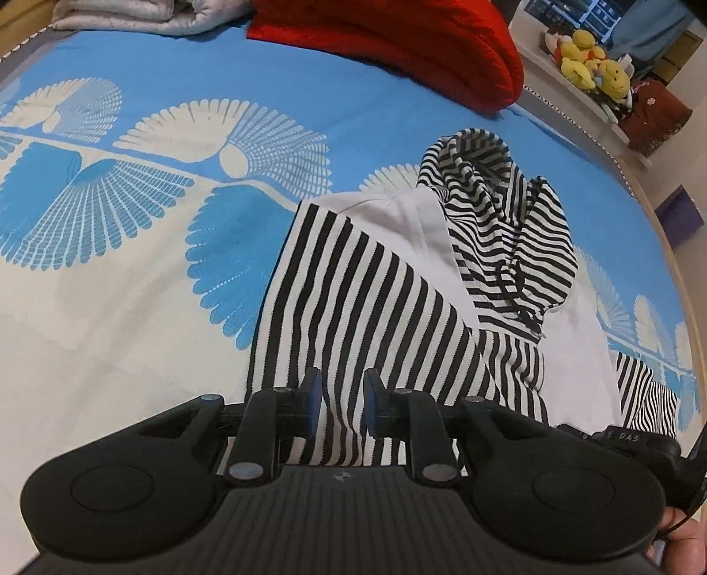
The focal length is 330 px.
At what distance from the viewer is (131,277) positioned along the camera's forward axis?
23.5 centimetres

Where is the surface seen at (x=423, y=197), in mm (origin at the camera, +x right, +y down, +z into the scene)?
(80, -99, 321)

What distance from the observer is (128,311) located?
0.734 ft

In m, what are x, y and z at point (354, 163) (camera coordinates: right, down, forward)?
(0.011, -0.162, 0.383)

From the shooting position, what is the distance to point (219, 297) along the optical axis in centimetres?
25.5

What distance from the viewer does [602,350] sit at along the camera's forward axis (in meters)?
0.371

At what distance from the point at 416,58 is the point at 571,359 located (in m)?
0.592

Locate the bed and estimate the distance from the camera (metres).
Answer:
[132,310], 0.225 metres

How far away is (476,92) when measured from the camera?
0.552 meters

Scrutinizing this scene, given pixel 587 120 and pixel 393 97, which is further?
pixel 587 120

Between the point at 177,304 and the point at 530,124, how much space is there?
2.975 ft

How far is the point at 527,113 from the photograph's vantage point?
0.702 meters

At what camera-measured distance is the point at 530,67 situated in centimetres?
81.5

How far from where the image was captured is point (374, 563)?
0.038 m

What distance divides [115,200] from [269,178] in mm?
167

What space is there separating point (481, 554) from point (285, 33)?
2.353ft

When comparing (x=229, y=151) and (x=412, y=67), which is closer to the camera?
(x=229, y=151)

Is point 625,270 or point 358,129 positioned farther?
point 625,270
